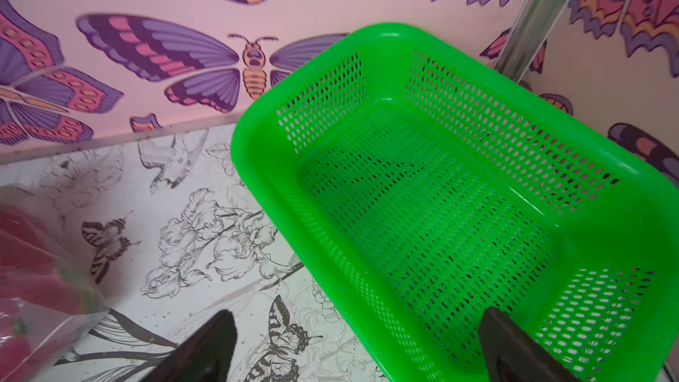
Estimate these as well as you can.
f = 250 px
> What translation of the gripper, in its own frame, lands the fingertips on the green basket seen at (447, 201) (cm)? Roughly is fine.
Shift 11 centimeters to the right, 8 centimeters down and 21 centimeters forward.
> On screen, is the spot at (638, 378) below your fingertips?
Yes.
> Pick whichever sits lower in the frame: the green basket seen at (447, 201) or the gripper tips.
In the frame, the gripper tips appear lower than the green basket seen at (447, 201).
